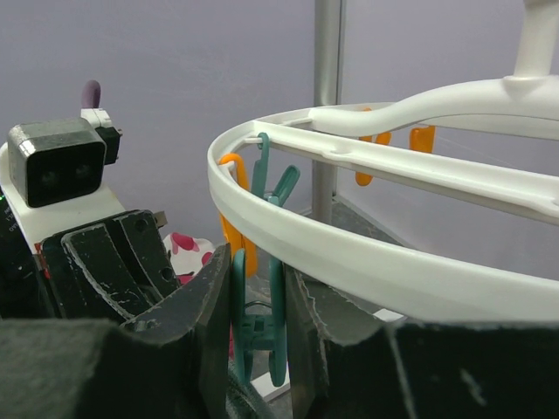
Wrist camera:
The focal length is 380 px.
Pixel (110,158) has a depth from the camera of 8.7 in.
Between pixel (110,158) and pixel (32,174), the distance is 1.8 in.
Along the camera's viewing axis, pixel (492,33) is 21.4 in out.
